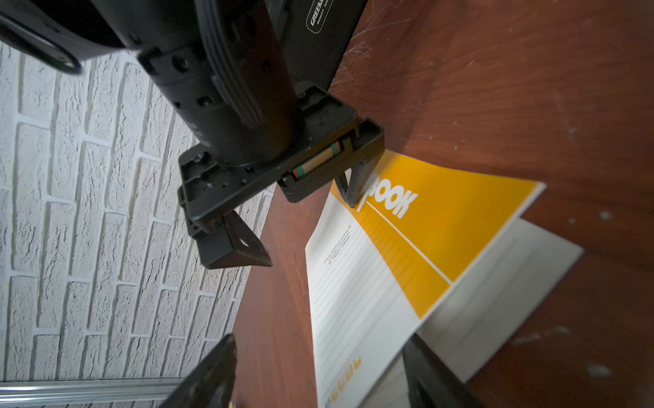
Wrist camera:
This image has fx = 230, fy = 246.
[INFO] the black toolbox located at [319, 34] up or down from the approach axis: up
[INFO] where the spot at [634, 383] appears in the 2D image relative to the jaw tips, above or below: below
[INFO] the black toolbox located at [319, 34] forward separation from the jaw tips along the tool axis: 30.6 centimeters
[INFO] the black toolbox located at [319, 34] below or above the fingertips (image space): above
